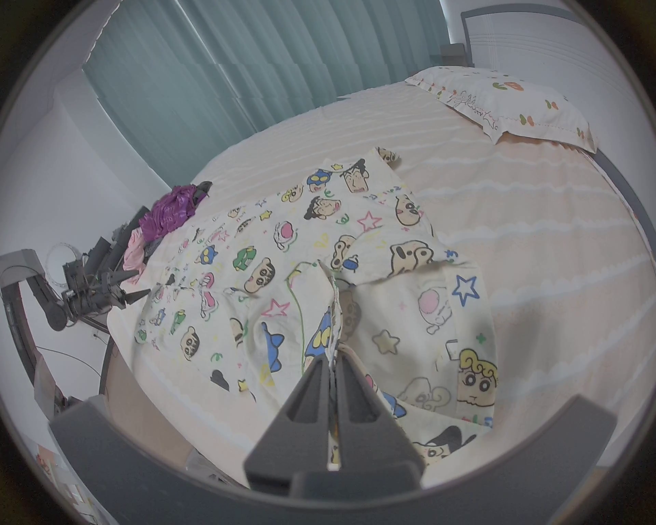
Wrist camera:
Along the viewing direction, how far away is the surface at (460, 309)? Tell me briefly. About 12.7 cm from the camera.
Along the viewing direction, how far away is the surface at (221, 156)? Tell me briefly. About 105.9 cm from the camera.
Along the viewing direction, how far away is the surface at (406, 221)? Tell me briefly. About 18.0 cm from the camera.
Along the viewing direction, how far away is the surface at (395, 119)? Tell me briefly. About 38.2 cm from the camera.
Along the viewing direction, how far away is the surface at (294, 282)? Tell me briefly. About 17.9 cm from the camera.
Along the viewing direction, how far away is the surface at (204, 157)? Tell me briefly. About 144.8 cm from the camera.
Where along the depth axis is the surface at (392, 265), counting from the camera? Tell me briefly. Somewhere near 15.1 cm.
